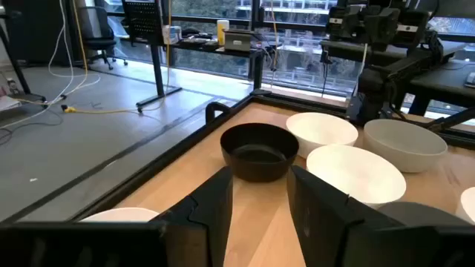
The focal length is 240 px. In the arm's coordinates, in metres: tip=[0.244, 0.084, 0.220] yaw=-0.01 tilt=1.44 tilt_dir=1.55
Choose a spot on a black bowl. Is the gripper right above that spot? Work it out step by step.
Black bowl: at (259, 150)
Where the gripper would land: below the image
Error right in the image: about 0.043 m
Error up in the image: about 0.384 m
Image right, in the arm's axes = (cos(yaw), sin(yaw)) = (cos(-0.01), sin(-0.01)) = (1.000, -0.010)
Image up, in the arm's axes = (-sin(yaw), cos(yaw)) = (0.010, 1.000)
Move = error right * image right + error up * image up = 0.043 * (1.000, -0.010) + 0.384 * (0.010, 1.000) = (0.047, 0.384) m
Goal = tip + move = (0.244, 0.084) + (0.047, 0.384) = (0.291, 0.468) m
Length of the move = sqrt(0.047^2 + 0.384^2) = 0.387 m
Lined up (within 0.02 m)? 0.387 >= 0.02, so no
